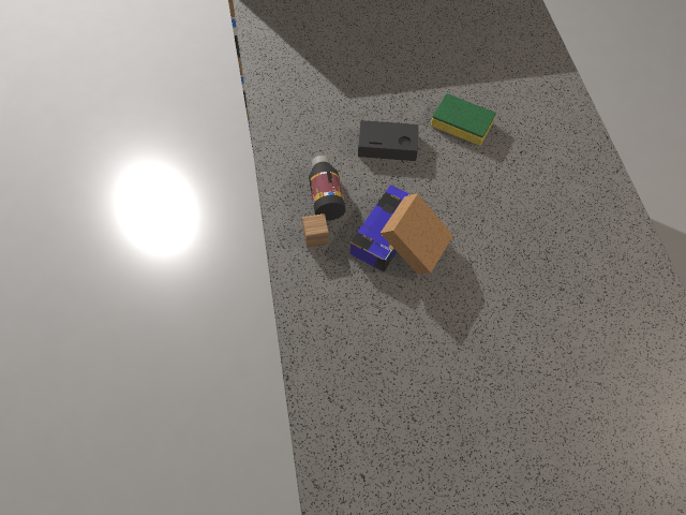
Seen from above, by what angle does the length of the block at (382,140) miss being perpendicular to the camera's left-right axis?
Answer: Around 87 degrees
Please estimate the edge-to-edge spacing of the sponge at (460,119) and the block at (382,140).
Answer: Around 3.3 centimeters
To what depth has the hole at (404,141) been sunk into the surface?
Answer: Around 0.4 centimeters
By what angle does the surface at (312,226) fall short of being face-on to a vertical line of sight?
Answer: Around 0 degrees
